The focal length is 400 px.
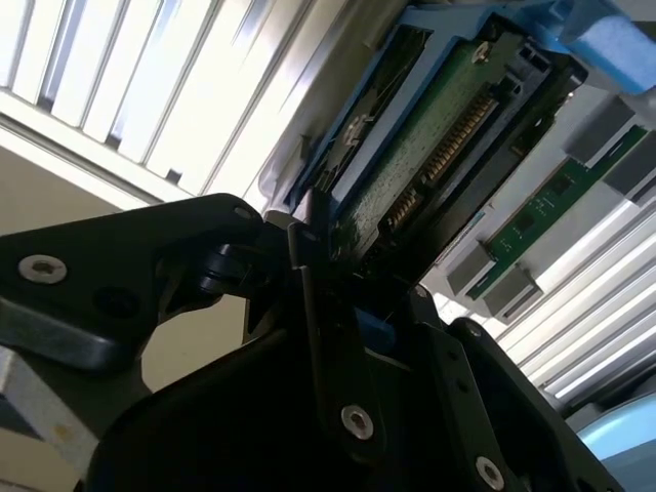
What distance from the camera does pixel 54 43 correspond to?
0.716ft

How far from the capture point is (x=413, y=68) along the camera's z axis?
127 millimetres

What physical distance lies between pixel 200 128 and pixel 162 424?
0.22 m

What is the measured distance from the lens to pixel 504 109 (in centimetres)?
9.2

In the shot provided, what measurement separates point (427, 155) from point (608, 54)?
0.132ft

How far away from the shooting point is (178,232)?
0.282ft

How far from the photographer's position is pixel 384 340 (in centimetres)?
11.0

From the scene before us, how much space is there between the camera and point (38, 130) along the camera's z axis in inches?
9.56

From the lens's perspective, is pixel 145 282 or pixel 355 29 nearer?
pixel 145 282

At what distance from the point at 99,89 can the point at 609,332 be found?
1.351ft

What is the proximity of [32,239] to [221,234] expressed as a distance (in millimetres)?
37

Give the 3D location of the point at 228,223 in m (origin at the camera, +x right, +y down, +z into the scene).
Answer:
(-0.024, -0.006, 0.097)

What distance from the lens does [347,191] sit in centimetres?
13.2

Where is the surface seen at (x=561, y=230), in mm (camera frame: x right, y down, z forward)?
(158, -13, 272)

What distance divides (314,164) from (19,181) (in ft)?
0.68

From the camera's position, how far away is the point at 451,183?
0.10 meters

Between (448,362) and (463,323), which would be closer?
(448,362)

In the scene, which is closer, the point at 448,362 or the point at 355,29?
the point at 448,362

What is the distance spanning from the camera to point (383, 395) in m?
0.08

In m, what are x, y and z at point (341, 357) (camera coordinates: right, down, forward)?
(0.002, 0.020, 0.075)

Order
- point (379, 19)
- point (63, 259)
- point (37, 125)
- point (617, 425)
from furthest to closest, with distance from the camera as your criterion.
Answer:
point (617, 425) > point (37, 125) > point (379, 19) > point (63, 259)

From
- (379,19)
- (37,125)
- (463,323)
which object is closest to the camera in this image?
(463,323)

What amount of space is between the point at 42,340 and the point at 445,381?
0.232 ft
